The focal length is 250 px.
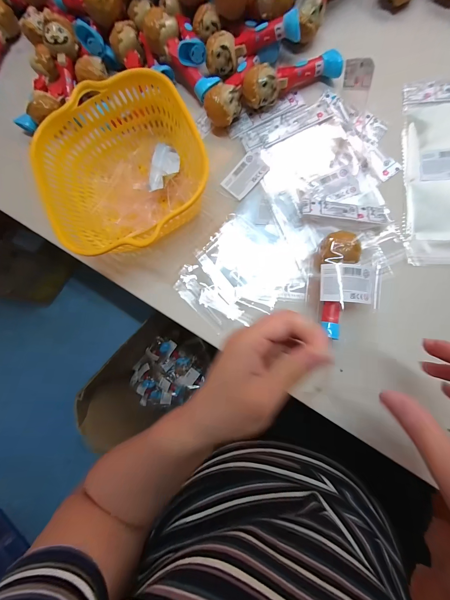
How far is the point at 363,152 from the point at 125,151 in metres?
0.328

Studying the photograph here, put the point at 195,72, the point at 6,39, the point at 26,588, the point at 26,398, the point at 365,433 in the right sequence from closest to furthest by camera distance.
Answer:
1. the point at 26,588
2. the point at 365,433
3. the point at 195,72
4. the point at 6,39
5. the point at 26,398

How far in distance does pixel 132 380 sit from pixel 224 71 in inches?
38.28

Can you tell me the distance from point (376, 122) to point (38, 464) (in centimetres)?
188.2

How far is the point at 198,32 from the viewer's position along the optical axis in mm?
341

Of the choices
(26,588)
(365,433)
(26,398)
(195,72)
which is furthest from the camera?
(26,398)

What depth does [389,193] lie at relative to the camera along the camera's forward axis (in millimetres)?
308

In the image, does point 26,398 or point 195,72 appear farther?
point 26,398

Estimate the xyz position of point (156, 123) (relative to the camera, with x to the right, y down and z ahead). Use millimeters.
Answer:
(-95, -246, 343)

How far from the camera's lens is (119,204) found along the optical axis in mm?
345

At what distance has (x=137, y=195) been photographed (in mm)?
342

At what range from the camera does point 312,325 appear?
0.182 m

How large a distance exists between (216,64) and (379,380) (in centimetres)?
46.0

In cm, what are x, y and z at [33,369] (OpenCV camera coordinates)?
(-98.4, 35.8, 126.7)

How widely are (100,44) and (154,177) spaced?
0.757 ft

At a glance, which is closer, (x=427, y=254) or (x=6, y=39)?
(x=427, y=254)

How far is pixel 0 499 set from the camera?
1.206 m

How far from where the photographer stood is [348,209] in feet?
0.988

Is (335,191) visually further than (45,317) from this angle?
No

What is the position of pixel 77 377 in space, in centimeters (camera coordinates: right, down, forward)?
(-83.7, 44.0, 139.9)

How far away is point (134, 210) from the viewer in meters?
0.339

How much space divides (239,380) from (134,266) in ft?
0.806

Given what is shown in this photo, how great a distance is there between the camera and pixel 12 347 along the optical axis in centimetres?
122.0
